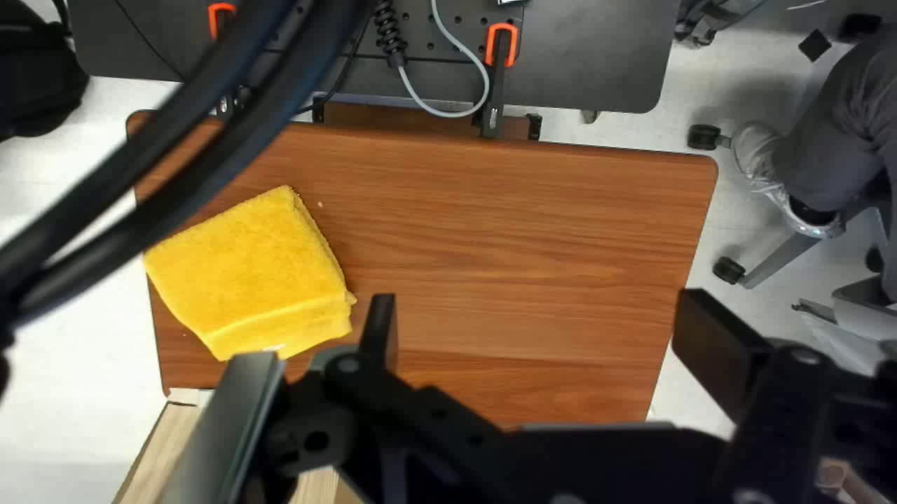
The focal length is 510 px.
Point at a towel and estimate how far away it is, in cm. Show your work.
Pixel: (249, 273)
Edge pixels: (182, 324), (330, 250)
Apparent size = √((330 - 182)² + (324 - 250)²) = 165 px
Real size ≈ 17.8 cm
Depth = focal length × real size / apparent size = 510 × 17.8 / 165 = 55.0 cm
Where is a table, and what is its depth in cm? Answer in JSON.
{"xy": [504, 231], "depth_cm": 54.1}
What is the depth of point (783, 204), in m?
1.087
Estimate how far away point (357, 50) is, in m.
0.497
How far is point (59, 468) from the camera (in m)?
1.577
